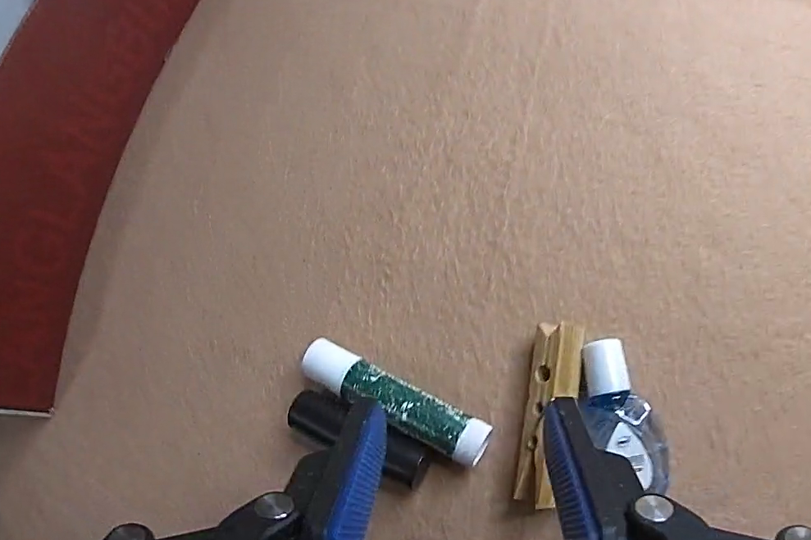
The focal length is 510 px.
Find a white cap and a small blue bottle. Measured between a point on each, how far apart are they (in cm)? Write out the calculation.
White cap: at (603, 356), depth ≈ 15.2 cm
Small blue bottle: at (621, 419), depth ≈ 14.4 cm
Gap in the image plane ≈ 1.9 cm
Depth gap = 15.2 − 14.4 = 0.8 cm
Straight-line distance = √(gap in the image plane² + depth gap²) = √(1.9² + 0.8²) = 2.1 cm
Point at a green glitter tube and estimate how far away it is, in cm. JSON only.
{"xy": [416, 412], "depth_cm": 15.9}
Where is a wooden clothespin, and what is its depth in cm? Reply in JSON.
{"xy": [558, 346], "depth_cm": 15.4}
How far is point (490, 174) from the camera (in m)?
0.187
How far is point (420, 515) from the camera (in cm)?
16.4
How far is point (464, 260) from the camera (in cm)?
18.1
